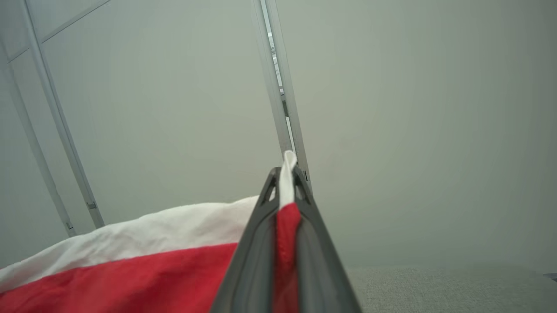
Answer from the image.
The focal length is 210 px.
measured distance point <327, 212> to point <464, 271> (cm): 38.8
point <451, 171> distance to camera (cm): 58.2
depth to point <327, 212> (cm): 70.9
